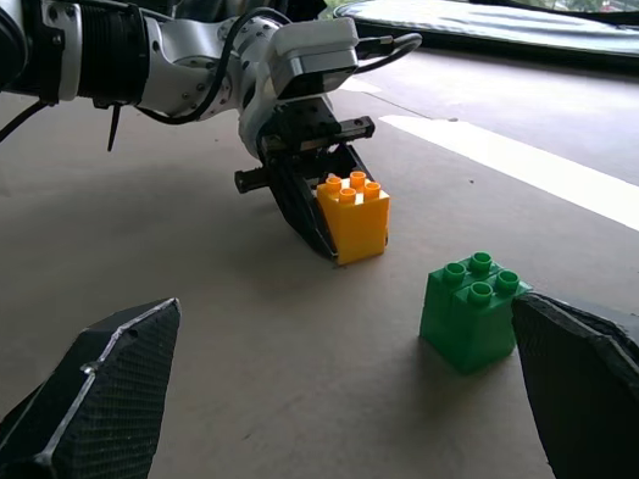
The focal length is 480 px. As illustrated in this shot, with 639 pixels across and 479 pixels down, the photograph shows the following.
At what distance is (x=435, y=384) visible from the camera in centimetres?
20.1

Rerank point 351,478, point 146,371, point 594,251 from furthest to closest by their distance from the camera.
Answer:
point 594,251
point 351,478
point 146,371

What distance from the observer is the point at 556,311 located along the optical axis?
85 millimetres

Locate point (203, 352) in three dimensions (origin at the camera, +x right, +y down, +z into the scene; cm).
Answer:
(-5.3, 5.2, 21.5)

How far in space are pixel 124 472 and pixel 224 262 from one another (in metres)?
0.206

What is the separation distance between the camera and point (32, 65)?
0.273 meters

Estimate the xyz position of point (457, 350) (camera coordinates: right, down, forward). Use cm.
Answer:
(5.8, 4.7, 20.2)

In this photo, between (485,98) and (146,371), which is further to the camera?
(485,98)

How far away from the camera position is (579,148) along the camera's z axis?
0.390 meters

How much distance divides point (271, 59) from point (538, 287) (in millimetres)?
193

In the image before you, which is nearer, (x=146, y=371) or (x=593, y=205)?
(x=146, y=371)

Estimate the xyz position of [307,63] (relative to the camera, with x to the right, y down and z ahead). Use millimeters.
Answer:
(-7, -97, 268)

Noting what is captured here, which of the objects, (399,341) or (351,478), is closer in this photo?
(351,478)

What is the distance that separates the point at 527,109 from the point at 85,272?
415 mm

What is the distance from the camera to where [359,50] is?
0.310m

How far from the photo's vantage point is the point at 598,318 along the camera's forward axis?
77mm

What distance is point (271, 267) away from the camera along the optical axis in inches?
10.64

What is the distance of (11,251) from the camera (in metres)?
0.285

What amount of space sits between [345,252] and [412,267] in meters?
0.038

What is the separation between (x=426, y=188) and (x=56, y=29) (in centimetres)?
24.7

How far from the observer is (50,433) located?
0.057 metres

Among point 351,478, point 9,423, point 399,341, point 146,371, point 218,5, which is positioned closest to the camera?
point 9,423

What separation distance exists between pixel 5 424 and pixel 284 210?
0.769 feet
